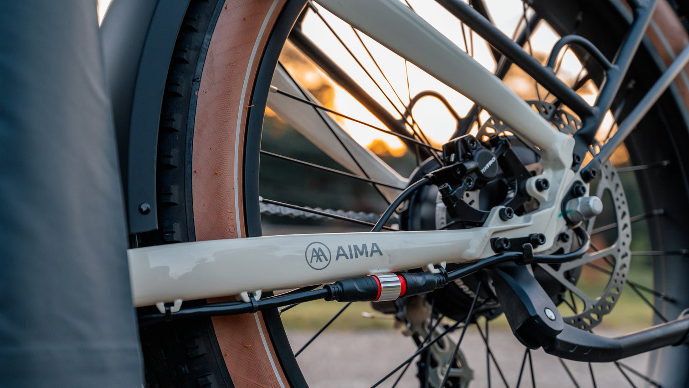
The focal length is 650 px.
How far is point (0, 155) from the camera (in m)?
0.26
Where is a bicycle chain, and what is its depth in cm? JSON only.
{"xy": [315, 216], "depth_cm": 61.0}
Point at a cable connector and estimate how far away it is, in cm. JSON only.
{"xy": [385, 286], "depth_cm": 41.0}
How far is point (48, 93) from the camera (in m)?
0.27
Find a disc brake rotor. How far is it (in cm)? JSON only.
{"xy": [603, 254], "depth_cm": 58.3}
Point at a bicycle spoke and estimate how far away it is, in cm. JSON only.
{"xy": [353, 119], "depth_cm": 49.9}
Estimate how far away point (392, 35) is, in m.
0.43
